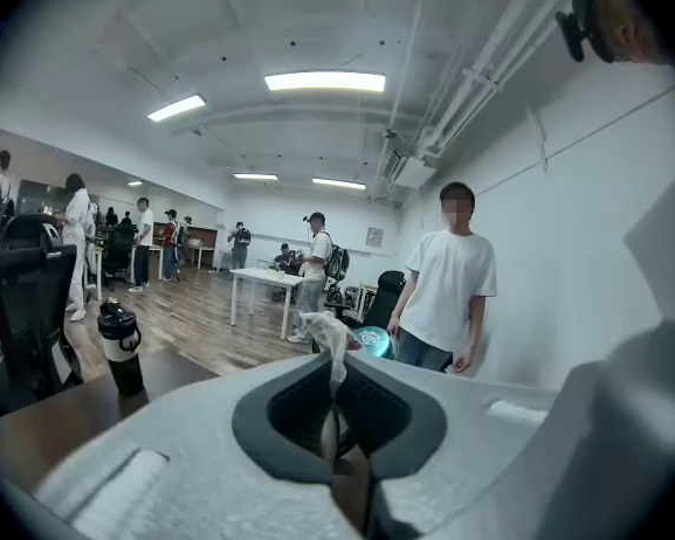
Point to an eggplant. Not visible
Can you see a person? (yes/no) Yes
